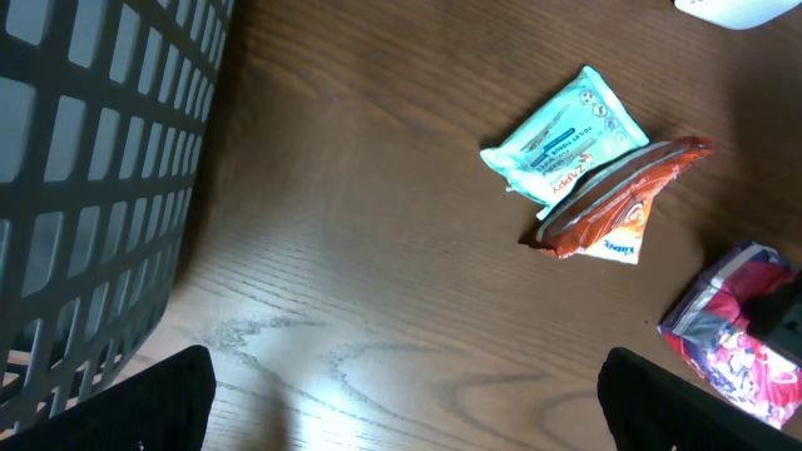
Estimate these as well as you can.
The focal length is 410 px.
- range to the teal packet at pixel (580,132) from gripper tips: 12.1 inches
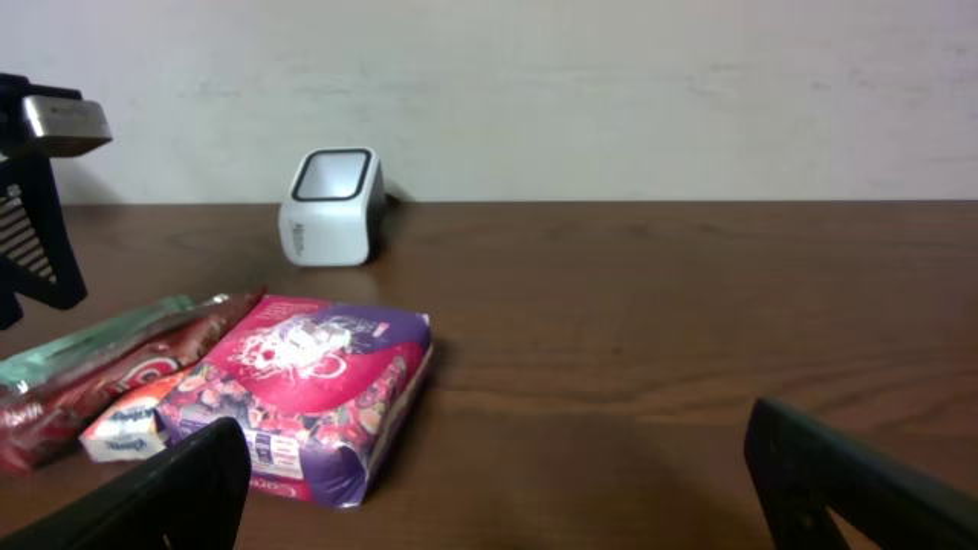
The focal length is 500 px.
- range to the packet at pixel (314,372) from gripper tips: 8.0 inches
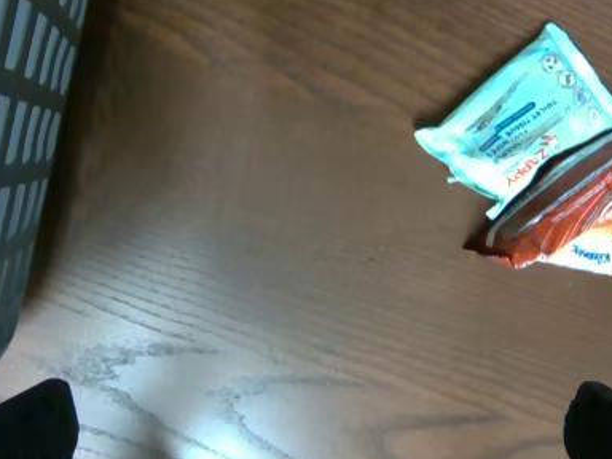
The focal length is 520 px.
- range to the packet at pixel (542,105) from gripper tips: 12.1 inches
